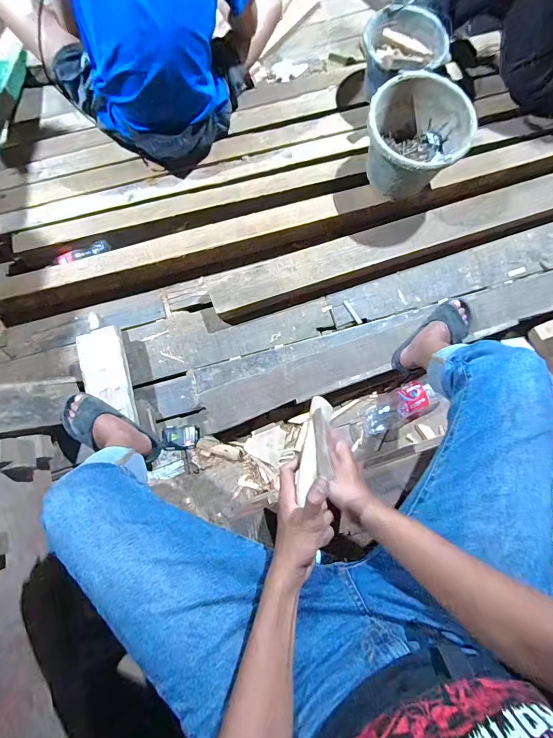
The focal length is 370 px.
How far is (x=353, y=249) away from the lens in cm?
114.5

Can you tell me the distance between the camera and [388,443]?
110.4cm

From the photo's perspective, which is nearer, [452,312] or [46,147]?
[452,312]

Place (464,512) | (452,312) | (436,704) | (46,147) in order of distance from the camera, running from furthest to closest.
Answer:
1. (46,147)
2. (452,312)
3. (464,512)
4. (436,704)

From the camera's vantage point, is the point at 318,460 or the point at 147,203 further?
the point at 147,203

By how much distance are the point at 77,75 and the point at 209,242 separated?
53.6 cm

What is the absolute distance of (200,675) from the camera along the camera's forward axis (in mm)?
411

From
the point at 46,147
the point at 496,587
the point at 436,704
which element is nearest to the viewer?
the point at 436,704

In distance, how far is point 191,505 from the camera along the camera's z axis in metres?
1.039

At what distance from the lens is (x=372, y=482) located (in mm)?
621

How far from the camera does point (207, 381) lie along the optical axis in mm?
1109

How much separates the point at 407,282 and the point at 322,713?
1118 mm

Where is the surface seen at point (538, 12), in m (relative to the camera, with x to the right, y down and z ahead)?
(0.683, -0.928, 0.977)

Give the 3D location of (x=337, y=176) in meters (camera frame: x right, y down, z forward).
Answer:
(0.190, -0.593, 1.160)

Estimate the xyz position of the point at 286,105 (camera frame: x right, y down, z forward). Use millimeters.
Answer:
(32, -825, 1177)

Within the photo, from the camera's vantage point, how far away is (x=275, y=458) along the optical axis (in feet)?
3.456

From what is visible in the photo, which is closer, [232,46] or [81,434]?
[81,434]

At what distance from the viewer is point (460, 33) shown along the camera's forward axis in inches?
53.00

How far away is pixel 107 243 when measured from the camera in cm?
111.6

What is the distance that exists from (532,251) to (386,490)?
1071 mm

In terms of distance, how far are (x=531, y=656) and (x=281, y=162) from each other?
49.14 inches

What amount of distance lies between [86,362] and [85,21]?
30.48 inches

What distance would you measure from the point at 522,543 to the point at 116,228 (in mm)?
1208
